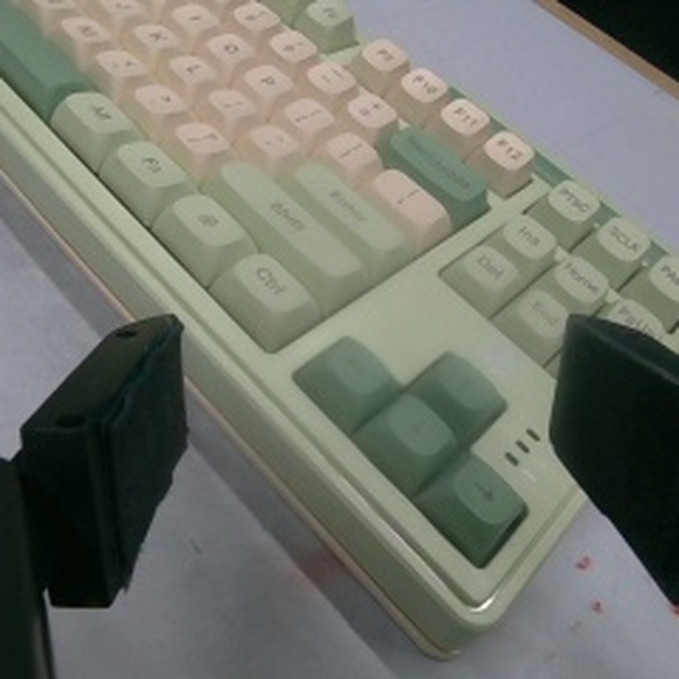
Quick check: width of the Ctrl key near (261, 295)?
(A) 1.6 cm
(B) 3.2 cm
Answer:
A
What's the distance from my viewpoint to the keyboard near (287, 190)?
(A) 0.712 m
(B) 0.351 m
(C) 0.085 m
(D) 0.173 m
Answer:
D
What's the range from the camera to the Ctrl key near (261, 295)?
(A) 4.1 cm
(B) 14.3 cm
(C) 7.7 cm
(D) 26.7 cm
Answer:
B
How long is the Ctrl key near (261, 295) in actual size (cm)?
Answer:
2.2 cm.
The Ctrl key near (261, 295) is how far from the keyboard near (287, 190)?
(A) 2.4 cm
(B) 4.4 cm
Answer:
B
